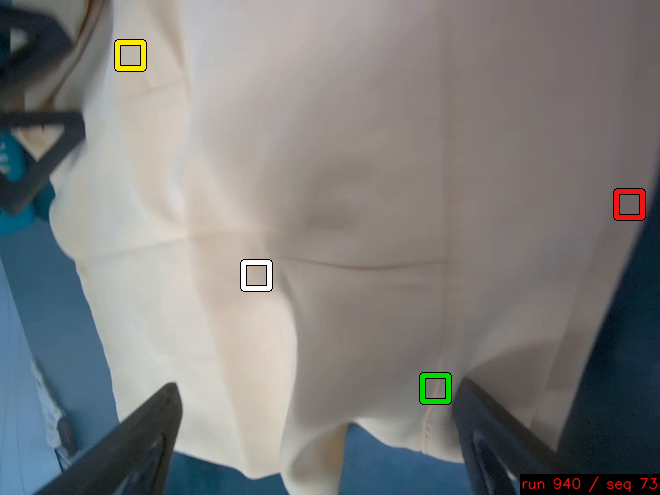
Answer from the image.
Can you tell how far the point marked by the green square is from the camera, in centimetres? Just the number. 9.9
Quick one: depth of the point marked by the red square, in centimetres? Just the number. 7.2
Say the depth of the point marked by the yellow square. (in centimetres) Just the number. 13.2
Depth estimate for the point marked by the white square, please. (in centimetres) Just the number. 12.5
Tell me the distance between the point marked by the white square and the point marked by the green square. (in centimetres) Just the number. 8.2
